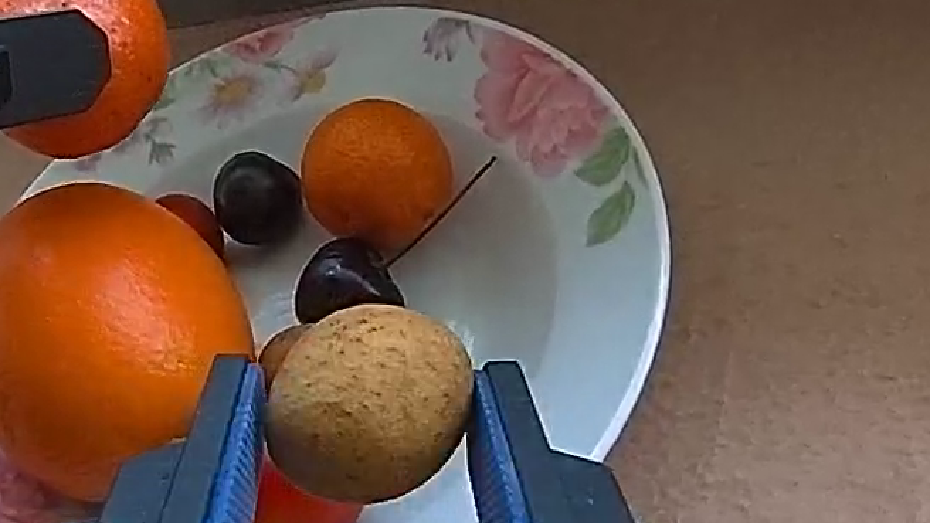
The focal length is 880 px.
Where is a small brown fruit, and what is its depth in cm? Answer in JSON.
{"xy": [367, 421], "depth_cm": 10.5}
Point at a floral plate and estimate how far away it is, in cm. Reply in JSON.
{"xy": [613, 248], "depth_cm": 17.2}
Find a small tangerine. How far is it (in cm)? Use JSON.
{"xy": [379, 166], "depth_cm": 20.1}
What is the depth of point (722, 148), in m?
0.20
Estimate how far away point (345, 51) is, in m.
0.25
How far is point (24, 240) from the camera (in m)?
0.17
